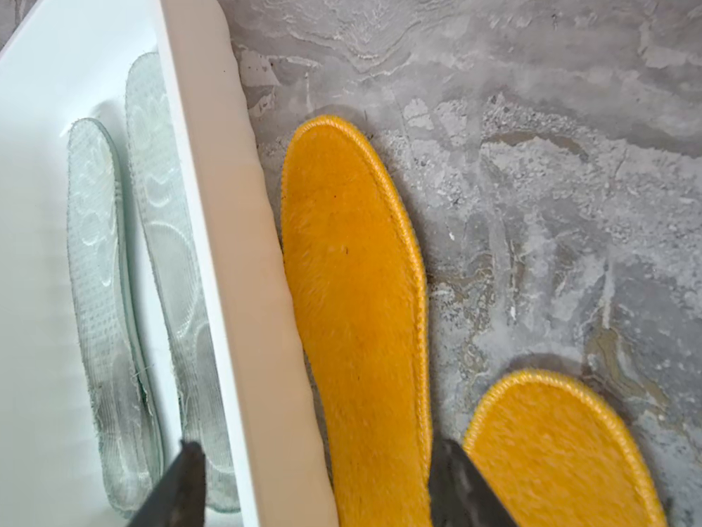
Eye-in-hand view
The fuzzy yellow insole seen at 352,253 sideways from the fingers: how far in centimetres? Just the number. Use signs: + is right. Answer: +1.2
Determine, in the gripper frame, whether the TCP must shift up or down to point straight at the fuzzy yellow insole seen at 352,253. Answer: down
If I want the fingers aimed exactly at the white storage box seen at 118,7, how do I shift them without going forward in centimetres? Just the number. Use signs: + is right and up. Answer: -13.9, +5.5
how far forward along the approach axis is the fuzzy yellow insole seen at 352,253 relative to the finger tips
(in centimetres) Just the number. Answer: 13.0
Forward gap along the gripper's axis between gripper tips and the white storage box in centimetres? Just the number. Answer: 27.0
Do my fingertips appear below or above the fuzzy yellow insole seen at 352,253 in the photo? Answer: below
